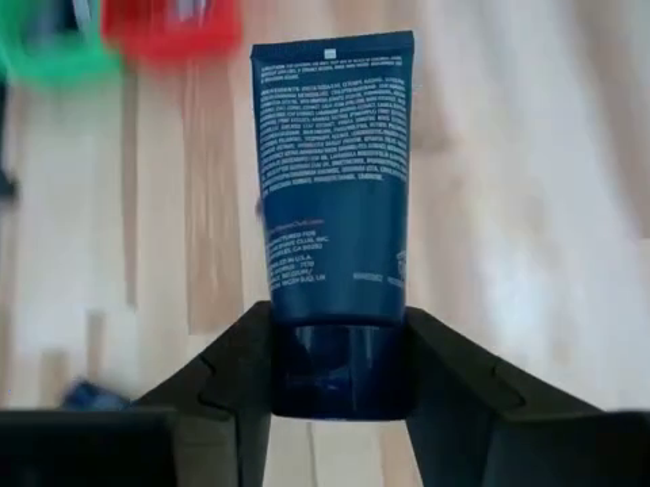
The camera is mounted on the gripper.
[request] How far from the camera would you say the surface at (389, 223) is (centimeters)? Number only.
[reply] 9.9
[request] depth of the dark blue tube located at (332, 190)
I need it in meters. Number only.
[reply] 0.099
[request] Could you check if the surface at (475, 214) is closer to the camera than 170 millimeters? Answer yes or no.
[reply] no
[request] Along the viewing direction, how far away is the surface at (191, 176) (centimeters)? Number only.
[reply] 35.8
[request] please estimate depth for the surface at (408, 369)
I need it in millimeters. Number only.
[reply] 91
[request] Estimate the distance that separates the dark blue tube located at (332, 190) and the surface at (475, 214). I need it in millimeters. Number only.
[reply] 241
